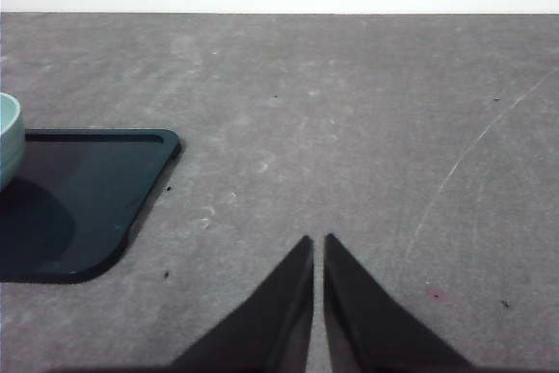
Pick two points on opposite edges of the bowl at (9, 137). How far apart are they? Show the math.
Real size ≈ 6.0 cm
Edge pixels: (13, 96), (13, 175)
Size in pixels = 175 − 96 = 79 px
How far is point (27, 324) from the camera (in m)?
0.23
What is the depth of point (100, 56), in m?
0.55
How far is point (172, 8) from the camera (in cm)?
70.0
